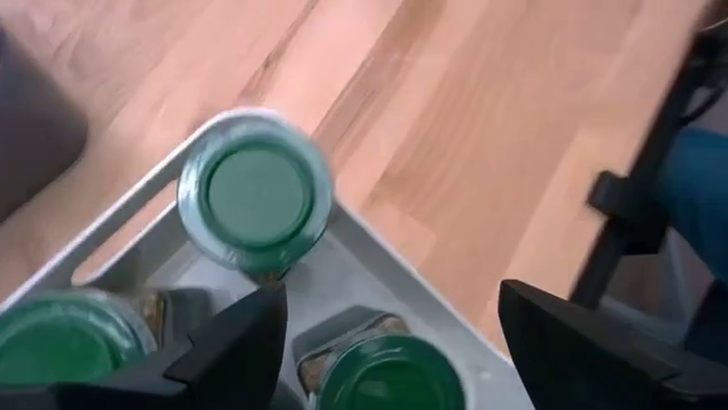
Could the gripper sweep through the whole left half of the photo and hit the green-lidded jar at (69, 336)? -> yes
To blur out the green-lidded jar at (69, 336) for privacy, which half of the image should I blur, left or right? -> left
